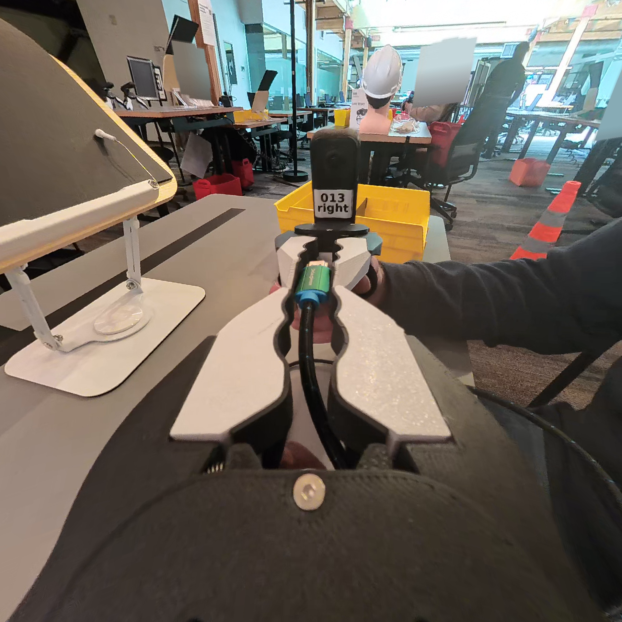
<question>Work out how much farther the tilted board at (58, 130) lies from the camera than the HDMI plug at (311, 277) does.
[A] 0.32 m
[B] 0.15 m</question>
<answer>B</answer>
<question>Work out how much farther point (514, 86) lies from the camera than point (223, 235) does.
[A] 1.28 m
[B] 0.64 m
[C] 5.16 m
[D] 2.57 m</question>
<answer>A</answer>
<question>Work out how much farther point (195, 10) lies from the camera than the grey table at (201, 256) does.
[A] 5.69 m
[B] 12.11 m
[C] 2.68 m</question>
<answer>C</answer>
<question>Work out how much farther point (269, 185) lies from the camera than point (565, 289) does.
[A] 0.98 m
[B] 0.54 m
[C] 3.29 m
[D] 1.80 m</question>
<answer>C</answer>
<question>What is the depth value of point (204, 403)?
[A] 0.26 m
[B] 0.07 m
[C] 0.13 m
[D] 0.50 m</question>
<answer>B</answer>
